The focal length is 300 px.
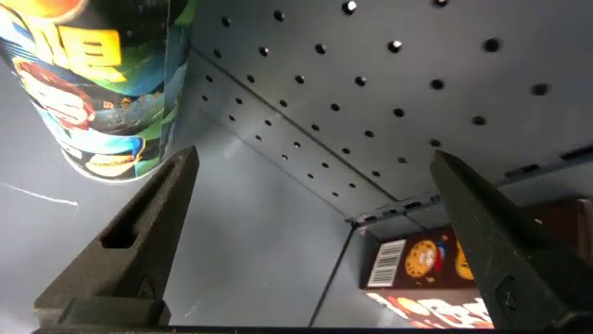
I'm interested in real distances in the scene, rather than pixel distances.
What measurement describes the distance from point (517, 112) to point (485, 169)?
0.124ft

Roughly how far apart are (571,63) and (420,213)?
123 mm

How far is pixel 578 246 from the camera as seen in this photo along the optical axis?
0.400ft

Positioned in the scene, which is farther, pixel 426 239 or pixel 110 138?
pixel 426 239

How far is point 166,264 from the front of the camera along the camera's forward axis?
0.304 ft

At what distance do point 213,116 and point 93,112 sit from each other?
10.9 cm

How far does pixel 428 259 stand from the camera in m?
0.19

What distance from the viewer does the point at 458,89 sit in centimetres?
12.6

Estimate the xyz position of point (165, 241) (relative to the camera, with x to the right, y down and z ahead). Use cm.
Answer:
(-3.9, 2.3, 9.2)

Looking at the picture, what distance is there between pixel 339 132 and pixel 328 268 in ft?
0.36

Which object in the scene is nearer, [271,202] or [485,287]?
[485,287]

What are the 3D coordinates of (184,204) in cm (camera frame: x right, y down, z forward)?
(-3.9, 1.4, 10.9)

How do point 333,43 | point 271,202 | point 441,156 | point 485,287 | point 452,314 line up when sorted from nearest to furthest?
point 485,287
point 441,156
point 333,43
point 452,314
point 271,202

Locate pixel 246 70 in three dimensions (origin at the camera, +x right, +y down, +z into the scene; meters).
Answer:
(-0.027, -0.056, 0.179)

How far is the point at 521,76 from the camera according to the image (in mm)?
110

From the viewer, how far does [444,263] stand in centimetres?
17.7

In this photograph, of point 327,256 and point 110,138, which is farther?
point 327,256

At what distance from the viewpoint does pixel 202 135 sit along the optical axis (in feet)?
0.75

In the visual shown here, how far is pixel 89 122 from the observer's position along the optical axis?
13.2 centimetres

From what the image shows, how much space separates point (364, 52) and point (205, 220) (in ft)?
0.49

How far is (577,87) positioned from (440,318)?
15.8 cm

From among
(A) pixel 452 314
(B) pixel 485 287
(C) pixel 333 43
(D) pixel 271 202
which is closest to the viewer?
(B) pixel 485 287

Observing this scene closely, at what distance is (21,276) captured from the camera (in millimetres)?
168
